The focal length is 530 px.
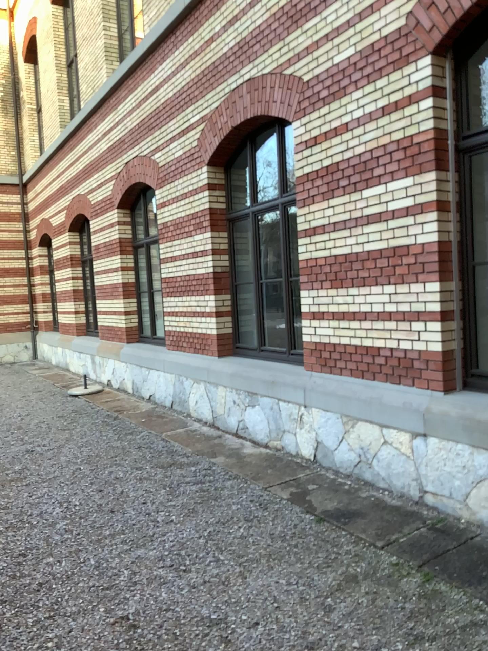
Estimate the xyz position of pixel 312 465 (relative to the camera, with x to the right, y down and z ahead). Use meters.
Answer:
(0.63, 1.32, 4.79)

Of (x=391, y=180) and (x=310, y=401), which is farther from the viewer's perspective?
(x=310, y=401)

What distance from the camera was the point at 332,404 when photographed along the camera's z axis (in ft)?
15.3

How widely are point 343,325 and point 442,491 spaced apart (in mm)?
1535

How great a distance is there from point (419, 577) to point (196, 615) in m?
1.25

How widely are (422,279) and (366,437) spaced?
1364 mm

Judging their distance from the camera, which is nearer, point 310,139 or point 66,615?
point 66,615

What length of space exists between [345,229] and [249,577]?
2.77 metres

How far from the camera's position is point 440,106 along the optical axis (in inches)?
148

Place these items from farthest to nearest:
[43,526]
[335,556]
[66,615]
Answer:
[43,526] → [335,556] → [66,615]

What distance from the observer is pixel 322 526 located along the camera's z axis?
3.66 m

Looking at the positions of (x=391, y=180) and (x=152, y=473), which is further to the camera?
(x=152, y=473)

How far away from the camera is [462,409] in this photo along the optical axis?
357cm

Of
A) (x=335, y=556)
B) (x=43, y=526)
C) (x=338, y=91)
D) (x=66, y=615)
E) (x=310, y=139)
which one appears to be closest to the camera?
(x=66, y=615)

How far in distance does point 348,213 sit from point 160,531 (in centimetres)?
285

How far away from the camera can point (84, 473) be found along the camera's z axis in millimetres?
4996

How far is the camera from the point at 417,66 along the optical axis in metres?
3.77

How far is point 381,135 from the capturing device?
4082mm

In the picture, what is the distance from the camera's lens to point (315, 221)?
4.81m

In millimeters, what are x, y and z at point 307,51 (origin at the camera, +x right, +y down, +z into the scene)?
(562, -2328, 4648)

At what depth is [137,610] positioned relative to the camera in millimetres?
2799

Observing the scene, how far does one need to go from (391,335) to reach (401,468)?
1003 millimetres

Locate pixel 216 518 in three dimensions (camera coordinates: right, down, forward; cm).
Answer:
(-19, 144, 384)
